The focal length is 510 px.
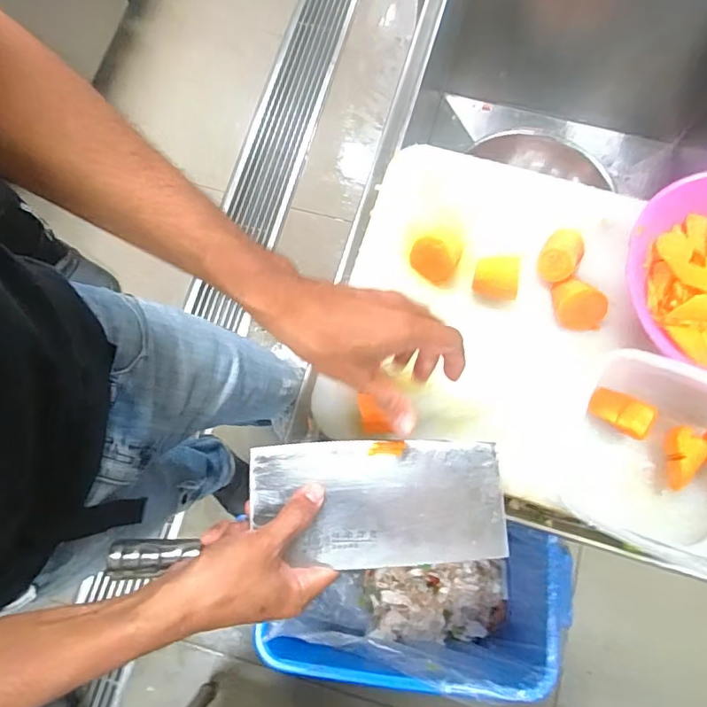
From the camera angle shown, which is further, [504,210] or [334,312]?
[504,210]

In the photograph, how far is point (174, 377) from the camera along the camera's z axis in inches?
23.60

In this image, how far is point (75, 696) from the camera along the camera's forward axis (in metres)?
1.220

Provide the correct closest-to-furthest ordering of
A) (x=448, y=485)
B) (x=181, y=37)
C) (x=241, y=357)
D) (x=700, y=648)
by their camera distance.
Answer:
(x=448, y=485) < (x=241, y=357) < (x=700, y=648) < (x=181, y=37)

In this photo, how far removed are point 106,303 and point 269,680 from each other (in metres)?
1.106

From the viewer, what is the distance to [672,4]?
799 millimetres

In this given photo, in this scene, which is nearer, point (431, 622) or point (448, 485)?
point (448, 485)

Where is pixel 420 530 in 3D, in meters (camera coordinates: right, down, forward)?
(0.055, 0.147, 0.425)

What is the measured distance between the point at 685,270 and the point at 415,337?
0.298m

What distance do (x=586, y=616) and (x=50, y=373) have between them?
4.182ft

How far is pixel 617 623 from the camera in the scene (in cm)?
119.2

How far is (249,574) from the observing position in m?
0.372

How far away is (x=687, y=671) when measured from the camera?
1119mm

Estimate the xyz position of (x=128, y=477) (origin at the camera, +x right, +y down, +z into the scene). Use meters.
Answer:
(-0.240, 0.132, 0.545)

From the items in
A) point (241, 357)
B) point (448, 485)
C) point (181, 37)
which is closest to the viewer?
point (448, 485)

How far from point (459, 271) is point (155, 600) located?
391 millimetres

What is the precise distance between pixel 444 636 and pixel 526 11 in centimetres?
111.2

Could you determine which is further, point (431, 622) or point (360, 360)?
point (431, 622)

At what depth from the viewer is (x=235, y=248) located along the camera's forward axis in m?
0.359

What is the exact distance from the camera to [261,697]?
1.229 meters

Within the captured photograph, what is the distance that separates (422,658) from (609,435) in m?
0.472

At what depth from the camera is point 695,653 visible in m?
1.130

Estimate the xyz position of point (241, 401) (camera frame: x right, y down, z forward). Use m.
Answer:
(-0.160, 0.069, 0.733)
